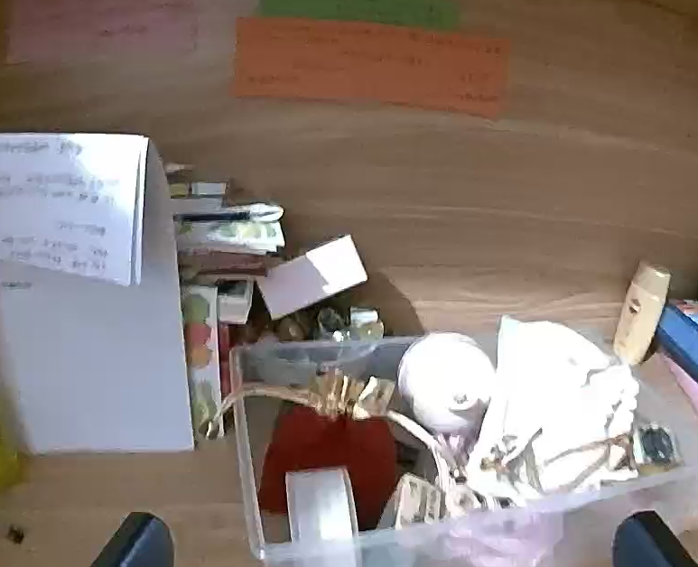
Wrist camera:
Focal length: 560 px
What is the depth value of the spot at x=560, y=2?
about 0.392 metres
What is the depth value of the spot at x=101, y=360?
about 0.319 metres
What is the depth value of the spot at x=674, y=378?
about 0.481 metres
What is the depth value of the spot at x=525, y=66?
about 0.414 metres
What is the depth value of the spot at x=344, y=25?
about 0.383 metres
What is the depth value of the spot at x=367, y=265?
about 0.464 metres
